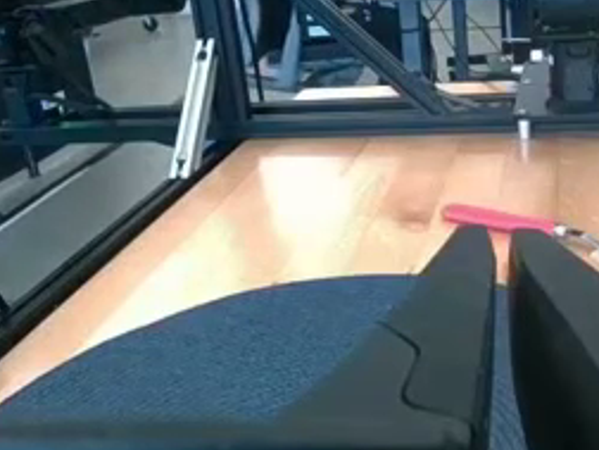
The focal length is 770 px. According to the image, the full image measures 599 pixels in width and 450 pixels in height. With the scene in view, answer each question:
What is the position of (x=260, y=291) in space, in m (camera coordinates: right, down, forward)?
(-0.025, 0.044, 0.548)

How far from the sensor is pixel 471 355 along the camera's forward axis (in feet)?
0.226

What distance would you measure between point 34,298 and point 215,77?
0.356 metres

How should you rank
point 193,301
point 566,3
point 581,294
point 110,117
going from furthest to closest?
point 110,117 → point 566,3 → point 193,301 → point 581,294

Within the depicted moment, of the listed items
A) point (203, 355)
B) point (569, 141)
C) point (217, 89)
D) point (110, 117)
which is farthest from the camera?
point (110, 117)

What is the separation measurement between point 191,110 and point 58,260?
0.240 metres

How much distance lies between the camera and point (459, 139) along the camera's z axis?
0.802 metres

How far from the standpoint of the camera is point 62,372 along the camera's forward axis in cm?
48.9

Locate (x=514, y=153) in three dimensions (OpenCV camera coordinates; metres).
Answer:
(0.212, -0.070, 0.736)

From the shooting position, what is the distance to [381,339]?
2.89 inches

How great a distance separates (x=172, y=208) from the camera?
28.88 inches

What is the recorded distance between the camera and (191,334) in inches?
20.00

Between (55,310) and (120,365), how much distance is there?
0.119 metres

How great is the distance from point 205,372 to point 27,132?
0.628 m

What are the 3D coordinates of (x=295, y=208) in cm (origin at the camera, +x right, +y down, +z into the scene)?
(-0.1, -1.6, 69.1)

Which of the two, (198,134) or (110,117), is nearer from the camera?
(198,134)

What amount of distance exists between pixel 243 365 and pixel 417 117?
44.8cm

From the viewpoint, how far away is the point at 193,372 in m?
0.470

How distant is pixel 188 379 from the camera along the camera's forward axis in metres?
0.466

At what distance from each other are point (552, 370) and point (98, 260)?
23.17 inches

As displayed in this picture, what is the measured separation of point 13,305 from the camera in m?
0.571

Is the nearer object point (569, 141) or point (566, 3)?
point (566, 3)

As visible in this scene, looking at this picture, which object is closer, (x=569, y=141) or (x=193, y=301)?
(x=193, y=301)
